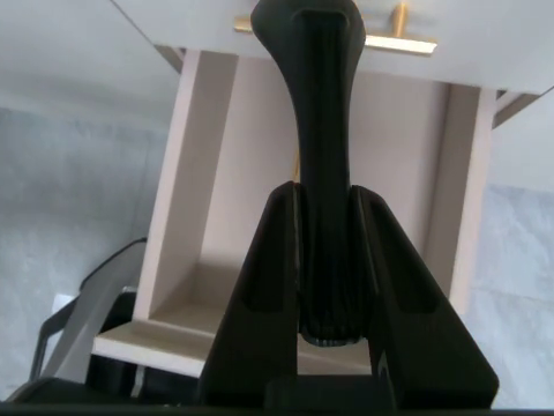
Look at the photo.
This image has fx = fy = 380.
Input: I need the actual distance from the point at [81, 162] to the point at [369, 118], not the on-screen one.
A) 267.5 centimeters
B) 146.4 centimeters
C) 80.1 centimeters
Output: C) 80.1 centimeters
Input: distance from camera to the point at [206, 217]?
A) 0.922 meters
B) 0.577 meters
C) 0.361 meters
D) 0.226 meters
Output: B) 0.577 meters
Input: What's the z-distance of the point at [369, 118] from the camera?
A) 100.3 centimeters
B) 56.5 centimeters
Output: B) 56.5 centimeters
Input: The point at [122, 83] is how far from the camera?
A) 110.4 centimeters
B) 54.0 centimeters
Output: B) 54.0 centimeters
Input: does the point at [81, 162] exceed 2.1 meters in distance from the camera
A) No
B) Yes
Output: A) No
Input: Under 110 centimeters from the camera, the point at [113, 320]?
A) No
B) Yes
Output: B) Yes
